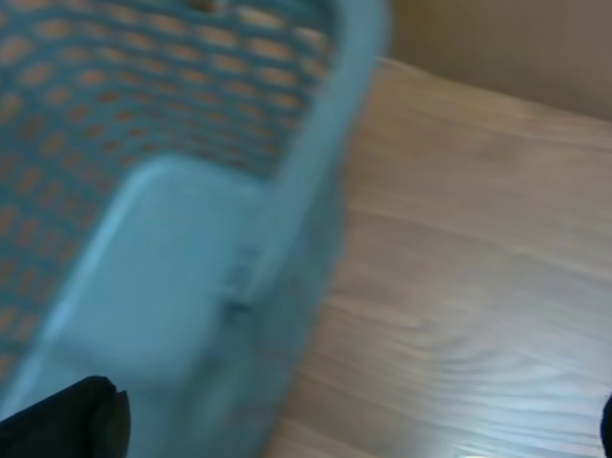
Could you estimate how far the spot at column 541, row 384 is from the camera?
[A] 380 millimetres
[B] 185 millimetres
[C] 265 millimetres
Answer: [A] 380 millimetres
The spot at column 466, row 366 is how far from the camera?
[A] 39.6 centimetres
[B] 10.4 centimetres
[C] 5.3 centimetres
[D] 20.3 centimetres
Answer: [A] 39.6 centimetres
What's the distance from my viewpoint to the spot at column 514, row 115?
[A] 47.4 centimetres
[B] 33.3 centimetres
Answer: [A] 47.4 centimetres
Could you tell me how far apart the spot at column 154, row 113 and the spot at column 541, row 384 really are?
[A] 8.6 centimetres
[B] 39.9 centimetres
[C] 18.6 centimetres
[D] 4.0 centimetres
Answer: [B] 39.9 centimetres
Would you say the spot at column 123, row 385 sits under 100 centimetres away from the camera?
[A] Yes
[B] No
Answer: [A] Yes
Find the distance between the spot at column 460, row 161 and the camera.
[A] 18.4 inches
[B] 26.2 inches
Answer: [A] 18.4 inches
